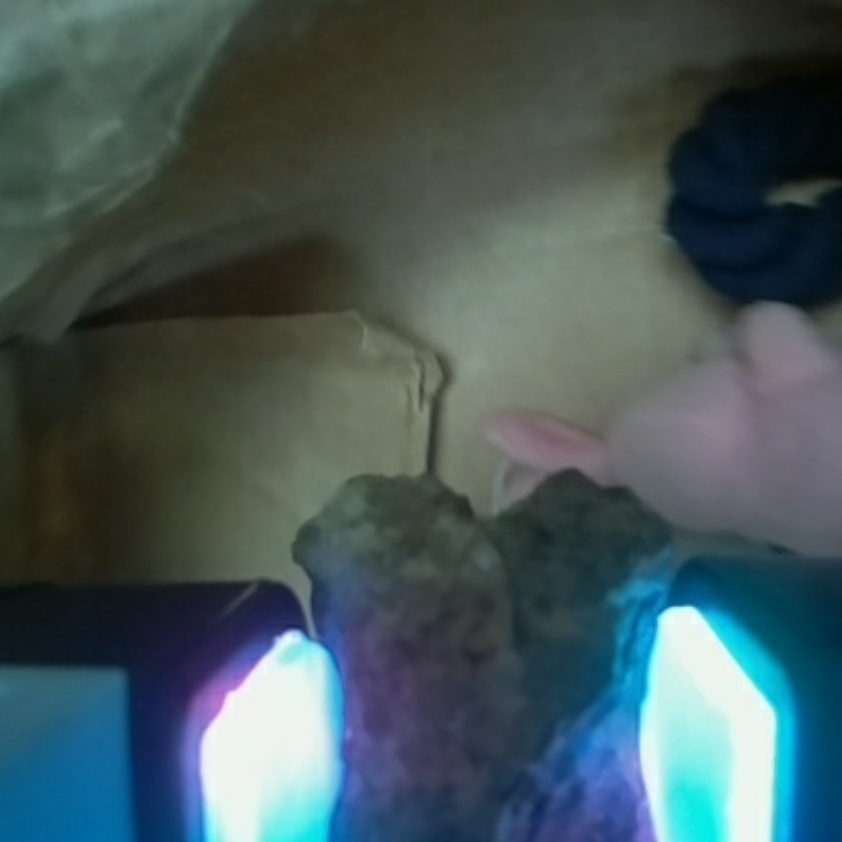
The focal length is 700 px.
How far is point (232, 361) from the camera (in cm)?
16.8
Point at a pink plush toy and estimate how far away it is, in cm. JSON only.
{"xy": [800, 444], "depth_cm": 11.2}
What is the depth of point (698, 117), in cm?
13.5
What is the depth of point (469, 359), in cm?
16.0
